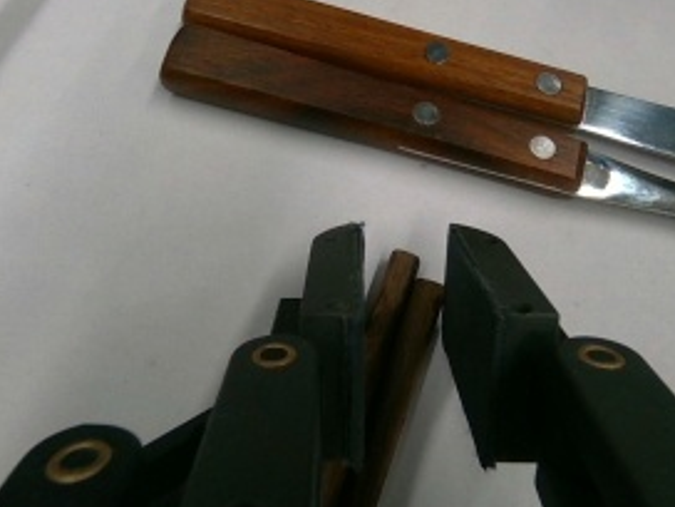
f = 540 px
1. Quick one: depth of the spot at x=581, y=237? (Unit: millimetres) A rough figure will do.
121 mm.
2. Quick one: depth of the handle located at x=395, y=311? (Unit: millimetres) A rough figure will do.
99 mm.
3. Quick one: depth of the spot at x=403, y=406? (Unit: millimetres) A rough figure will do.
95 mm.
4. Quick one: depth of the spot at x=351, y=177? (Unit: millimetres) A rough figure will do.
125 mm.
